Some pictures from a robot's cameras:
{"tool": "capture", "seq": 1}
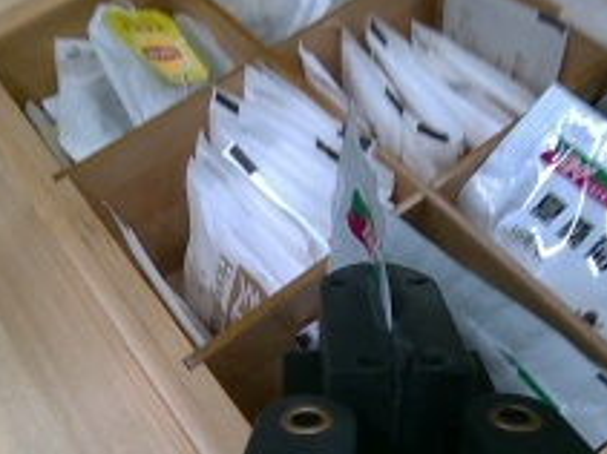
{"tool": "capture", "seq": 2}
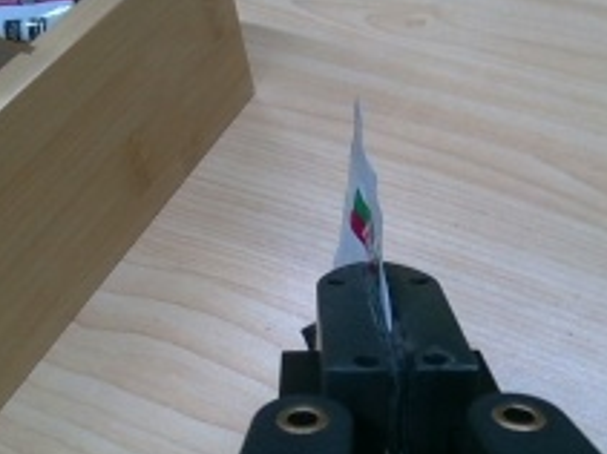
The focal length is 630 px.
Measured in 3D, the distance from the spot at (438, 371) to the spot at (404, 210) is six inches.
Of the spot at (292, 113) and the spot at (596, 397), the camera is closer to the spot at (596, 397).
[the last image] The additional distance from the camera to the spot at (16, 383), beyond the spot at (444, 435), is five inches.
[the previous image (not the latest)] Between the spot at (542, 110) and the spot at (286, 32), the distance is three inches.
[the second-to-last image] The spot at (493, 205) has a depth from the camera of six inches.
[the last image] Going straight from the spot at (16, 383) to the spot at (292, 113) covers six inches.
